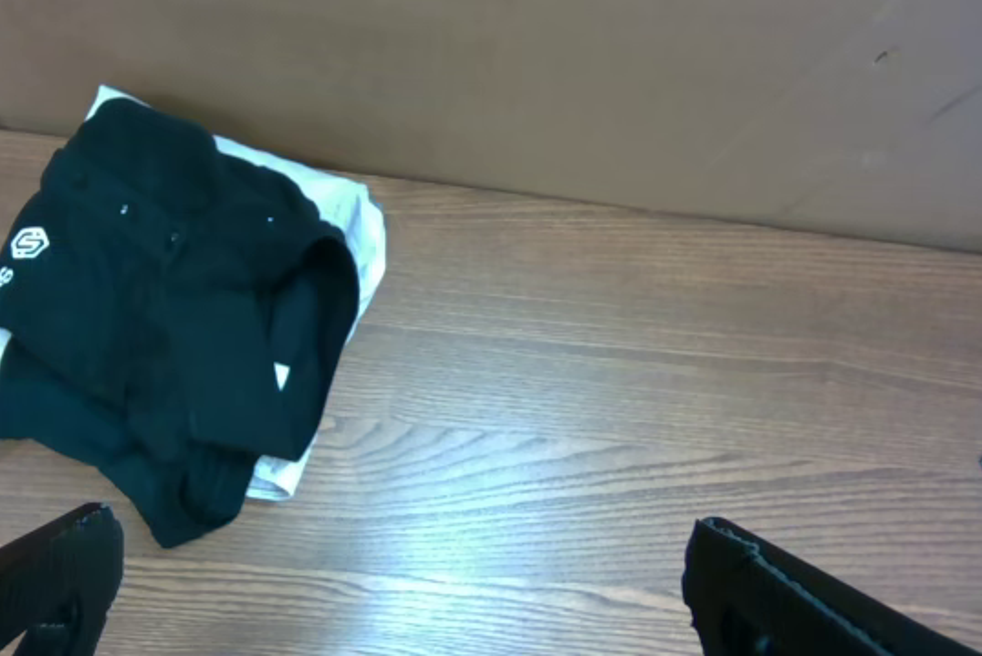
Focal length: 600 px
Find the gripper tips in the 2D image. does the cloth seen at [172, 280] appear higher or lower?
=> higher
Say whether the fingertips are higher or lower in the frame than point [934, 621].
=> higher
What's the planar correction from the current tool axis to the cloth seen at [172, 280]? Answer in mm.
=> 151 mm left; 66 mm down
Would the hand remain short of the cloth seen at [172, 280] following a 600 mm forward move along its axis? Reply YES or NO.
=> NO
